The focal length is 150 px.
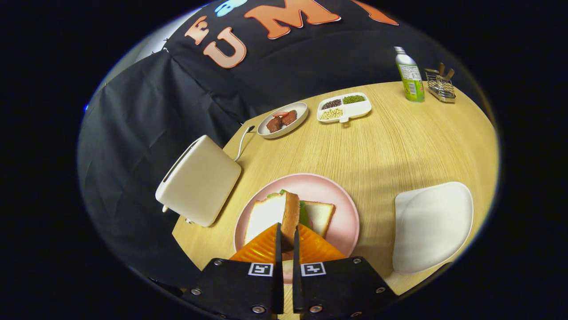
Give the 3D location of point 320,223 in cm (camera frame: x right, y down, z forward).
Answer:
(4.4, 8.9, 17.7)

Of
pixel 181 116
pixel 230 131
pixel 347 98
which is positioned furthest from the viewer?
pixel 230 131

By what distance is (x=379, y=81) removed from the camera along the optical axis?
419 millimetres

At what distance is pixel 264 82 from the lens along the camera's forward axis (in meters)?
0.696

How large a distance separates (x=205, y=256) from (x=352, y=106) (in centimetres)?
59.1

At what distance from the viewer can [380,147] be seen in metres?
0.228

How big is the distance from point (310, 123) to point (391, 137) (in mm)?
237

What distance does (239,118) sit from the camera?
3.462 feet

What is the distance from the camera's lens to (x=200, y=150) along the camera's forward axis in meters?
0.291

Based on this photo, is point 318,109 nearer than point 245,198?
No

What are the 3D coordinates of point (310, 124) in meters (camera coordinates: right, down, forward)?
(0.066, -0.137, 0.400)

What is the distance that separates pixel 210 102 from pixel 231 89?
0.781 ft

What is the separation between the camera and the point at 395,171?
0.610 feet

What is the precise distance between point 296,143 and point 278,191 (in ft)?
0.550

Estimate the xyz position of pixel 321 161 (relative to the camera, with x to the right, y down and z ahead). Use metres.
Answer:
(0.067, -0.010, 0.289)

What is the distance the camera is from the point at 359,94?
0.362 m

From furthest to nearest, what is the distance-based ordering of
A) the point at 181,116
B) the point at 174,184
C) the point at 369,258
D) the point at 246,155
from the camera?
1. the point at 181,116
2. the point at 246,155
3. the point at 174,184
4. the point at 369,258

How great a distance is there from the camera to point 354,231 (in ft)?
0.493

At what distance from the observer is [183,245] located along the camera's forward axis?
313 millimetres

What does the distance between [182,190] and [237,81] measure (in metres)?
0.854

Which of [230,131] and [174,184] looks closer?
[174,184]

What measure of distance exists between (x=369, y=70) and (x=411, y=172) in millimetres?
541

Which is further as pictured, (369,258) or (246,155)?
(246,155)
